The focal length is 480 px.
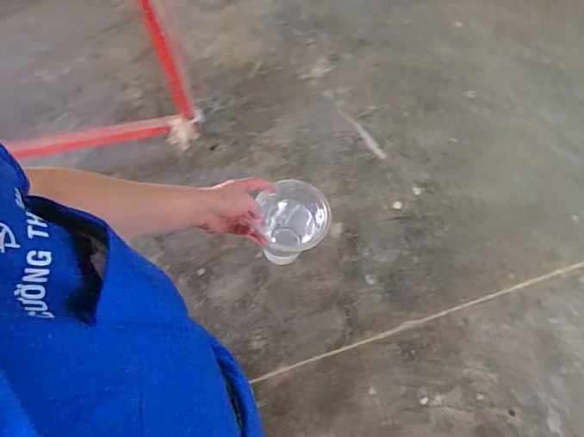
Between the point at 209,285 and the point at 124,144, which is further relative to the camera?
the point at 124,144

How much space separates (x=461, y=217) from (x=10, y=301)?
1.498 metres

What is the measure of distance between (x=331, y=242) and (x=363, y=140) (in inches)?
15.96

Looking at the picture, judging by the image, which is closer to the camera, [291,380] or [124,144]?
[291,380]

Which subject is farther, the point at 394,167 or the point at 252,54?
the point at 252,54

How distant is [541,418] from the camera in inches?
50.88

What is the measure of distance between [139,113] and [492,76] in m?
1.320

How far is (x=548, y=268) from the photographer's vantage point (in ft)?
4.876

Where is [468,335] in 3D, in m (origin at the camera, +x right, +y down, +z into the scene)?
(0.510, 0.340, 1.390)

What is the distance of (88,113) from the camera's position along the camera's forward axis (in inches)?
67.65

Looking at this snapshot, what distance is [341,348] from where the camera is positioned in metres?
1.380

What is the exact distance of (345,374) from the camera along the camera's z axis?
4.430 feet

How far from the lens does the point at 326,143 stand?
5.562 feet

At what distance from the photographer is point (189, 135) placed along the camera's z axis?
162.2 cm

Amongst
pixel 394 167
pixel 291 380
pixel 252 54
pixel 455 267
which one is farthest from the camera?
pixel 252 54

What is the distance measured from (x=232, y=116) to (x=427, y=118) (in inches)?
28.04

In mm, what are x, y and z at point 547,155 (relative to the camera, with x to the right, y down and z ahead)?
(889, -220, 1671)

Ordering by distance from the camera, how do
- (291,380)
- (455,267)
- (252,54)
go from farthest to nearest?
1. (252,54)
2. (455,267)
3. (291,380)

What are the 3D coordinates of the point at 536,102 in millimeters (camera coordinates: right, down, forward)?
(900, -427, 1770)

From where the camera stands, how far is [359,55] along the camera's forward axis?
184.2cm

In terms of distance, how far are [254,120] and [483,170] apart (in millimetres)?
820

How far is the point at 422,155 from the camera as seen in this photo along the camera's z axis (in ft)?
5.486

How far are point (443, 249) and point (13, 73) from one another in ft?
5.273
